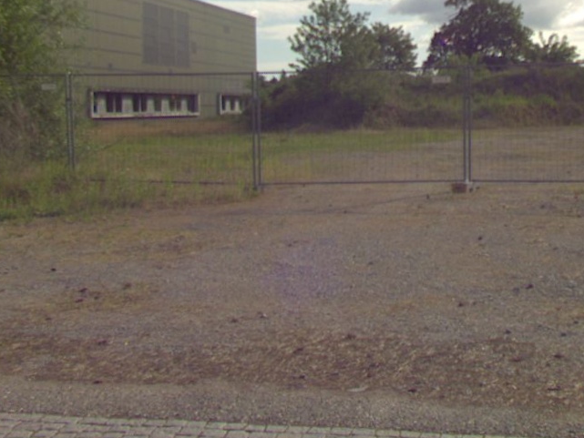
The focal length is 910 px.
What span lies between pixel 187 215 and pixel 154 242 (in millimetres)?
2519

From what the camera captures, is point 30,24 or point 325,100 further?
point 325,100

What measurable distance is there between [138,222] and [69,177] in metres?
4.49

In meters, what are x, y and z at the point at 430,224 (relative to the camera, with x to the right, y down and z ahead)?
(1.67, 0.06, 10.87)

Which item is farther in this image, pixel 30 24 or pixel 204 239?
pixel 30 24

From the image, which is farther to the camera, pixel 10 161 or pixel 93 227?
pixel 10 161

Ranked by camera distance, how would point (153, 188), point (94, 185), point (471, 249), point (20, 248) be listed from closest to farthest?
point (471, 249)
point (20, 248)
point (153, 188)
point (94, 185)

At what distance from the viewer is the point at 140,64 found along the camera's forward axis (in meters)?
64.6

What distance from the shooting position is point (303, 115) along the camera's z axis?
53677mm

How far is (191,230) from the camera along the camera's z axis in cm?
1128

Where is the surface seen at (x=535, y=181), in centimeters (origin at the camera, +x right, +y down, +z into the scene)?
(436, -65, 1606)

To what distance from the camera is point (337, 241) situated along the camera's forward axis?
988 cm

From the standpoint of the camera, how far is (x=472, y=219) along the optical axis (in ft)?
37.3

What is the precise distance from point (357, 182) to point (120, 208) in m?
4.91

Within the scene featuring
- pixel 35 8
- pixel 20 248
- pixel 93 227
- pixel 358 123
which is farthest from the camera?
pixel 358 123

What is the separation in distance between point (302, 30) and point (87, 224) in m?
43.6

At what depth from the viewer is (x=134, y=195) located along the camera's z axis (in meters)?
14.0

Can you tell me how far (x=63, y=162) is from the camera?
64.0ft

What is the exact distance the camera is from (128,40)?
62.6 metres

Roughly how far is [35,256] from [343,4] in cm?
4489

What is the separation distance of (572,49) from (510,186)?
217ft

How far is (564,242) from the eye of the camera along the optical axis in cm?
927

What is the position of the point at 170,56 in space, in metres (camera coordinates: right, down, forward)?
(-9.26, -12.20, 69.64)
